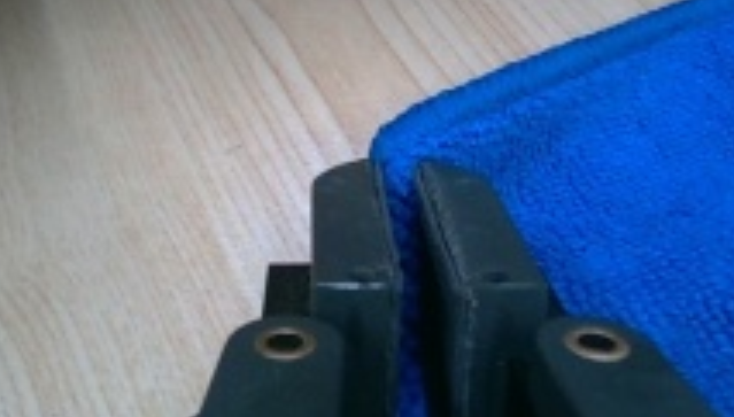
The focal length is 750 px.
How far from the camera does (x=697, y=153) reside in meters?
0.115

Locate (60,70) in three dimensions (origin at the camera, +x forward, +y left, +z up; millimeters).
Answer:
(148, 62, 28)

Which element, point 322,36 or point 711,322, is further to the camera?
point 322,36

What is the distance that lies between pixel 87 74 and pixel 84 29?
0.012 meters

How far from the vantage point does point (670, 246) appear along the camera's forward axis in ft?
0.346

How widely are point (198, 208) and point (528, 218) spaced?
0.058 meters

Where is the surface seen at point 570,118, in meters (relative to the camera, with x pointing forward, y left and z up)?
(0.120, -0.032, 0.014)

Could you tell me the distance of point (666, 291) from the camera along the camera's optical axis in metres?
0.102

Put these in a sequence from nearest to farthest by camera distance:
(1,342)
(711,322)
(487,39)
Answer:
1. (711,322)
2. (1,342)
3. (487,39)

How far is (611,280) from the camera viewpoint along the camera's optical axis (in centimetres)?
10.3

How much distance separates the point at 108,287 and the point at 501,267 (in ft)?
0.248

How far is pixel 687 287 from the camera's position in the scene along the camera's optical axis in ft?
0.333

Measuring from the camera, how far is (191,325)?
0.123m

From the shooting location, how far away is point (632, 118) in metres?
0.119

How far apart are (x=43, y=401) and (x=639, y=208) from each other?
96mm

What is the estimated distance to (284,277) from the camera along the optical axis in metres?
0.090

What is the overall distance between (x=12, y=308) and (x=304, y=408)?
0.084m

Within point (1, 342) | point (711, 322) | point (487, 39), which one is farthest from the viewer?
point (487, 39)

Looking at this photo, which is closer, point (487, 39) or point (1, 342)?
point (1, 342)

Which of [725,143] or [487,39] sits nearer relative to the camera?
[725,143]

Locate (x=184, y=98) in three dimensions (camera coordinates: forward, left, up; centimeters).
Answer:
(14.4, 3.6, 2.2)

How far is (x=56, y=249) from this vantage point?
0.129 metres

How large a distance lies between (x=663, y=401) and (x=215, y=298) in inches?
3.15
